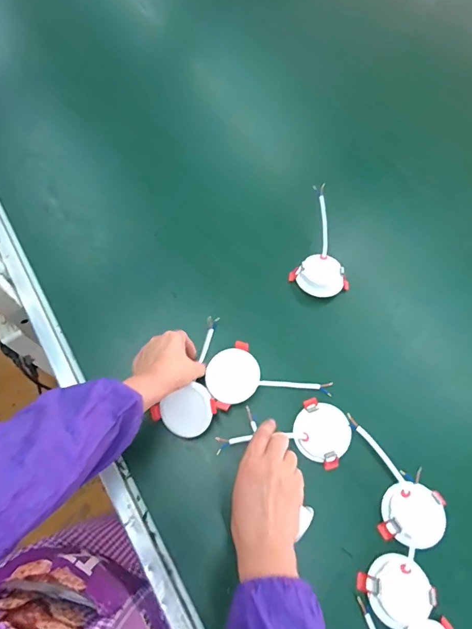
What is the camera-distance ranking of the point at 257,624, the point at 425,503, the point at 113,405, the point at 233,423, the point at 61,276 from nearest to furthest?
the point at 257,624 → the point at 113,405 → the point at 425,503 → the point at 233,423 → the point at 61,276

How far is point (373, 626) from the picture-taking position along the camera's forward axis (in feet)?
1.555

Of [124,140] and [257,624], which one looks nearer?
[257,624]

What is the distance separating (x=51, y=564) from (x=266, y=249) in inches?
26.62

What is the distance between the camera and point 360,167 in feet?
2.932

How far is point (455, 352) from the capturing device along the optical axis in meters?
0.865

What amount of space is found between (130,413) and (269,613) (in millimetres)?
215

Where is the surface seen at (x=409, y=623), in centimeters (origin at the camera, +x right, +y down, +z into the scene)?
(19.4, 34.5, 46.9)

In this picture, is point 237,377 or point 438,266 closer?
point 237,377

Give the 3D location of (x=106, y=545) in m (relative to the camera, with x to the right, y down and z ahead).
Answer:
(-0.191, 0.342, 0.616)

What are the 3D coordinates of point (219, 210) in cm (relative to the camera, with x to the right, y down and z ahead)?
(-3.3, -21.3, 84.8)

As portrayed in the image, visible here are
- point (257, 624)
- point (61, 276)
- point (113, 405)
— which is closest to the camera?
point (257, 624)

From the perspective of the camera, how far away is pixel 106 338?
784mm

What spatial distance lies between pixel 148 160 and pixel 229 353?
0.370 m

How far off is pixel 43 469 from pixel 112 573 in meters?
0.253

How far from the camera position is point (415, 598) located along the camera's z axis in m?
0.474

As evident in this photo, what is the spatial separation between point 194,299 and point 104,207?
0.268 m

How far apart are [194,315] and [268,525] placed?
20.93 inches

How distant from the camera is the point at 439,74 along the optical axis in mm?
821

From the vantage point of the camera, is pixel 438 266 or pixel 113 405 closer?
pixel 113 405

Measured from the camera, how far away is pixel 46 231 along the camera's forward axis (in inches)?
26.64

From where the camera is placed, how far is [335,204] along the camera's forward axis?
36.18 inches

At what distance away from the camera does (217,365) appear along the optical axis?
56.8cm
